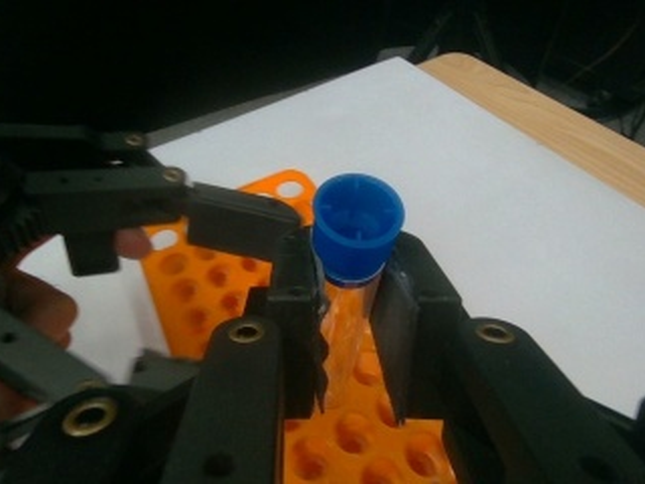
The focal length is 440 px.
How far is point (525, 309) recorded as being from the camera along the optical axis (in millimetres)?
290

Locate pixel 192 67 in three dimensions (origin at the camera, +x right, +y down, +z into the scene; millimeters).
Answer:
(-283, -379, 936)

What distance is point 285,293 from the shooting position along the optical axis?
0.249 ft

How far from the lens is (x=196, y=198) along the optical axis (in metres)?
0.144

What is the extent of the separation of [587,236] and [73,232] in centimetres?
33.3

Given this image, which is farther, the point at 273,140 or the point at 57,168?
the point at 273,140

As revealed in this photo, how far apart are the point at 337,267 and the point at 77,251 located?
0.403 feet

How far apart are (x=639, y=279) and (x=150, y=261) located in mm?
320

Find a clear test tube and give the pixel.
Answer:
(341, 321)

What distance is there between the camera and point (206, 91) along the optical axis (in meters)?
0.991

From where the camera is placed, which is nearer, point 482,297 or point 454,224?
point 482,297

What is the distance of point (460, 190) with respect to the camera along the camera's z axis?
365mm

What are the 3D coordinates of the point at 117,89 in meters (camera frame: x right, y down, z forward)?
(-0.415, -0.309, 0.867)

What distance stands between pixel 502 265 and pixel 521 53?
1.307m

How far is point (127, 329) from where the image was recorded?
28.8 centimetres

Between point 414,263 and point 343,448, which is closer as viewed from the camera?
point 414,263

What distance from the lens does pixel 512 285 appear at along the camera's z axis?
0.303 metres

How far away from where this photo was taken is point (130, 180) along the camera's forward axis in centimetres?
14.0
